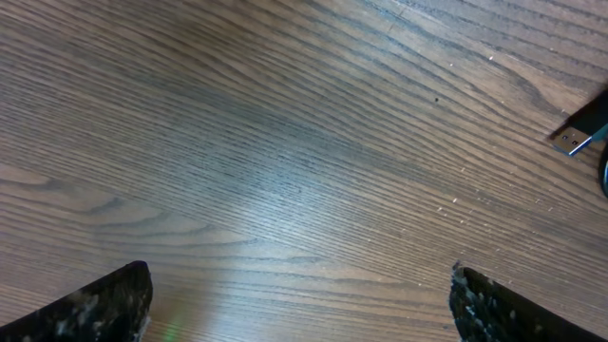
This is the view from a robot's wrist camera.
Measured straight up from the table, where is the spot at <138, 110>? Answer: 0.0 cm
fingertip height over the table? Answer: 9.8 cm
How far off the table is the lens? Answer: 16.3 cm
